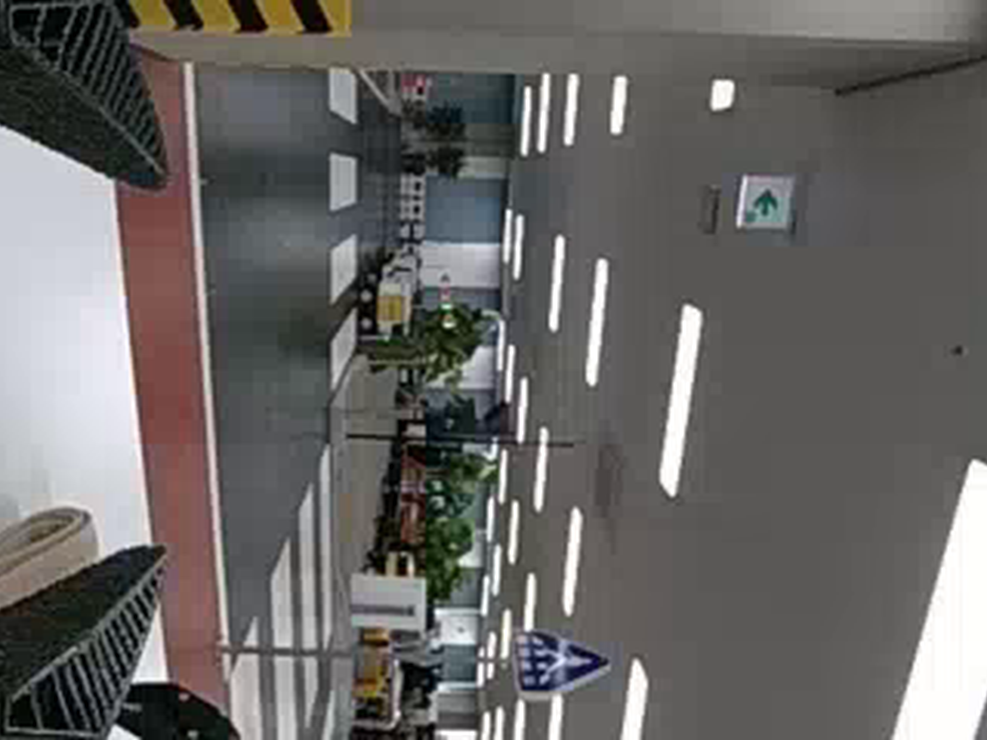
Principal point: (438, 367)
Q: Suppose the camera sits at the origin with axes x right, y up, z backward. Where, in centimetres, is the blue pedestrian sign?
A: (61.1, -151.4, -335.2)
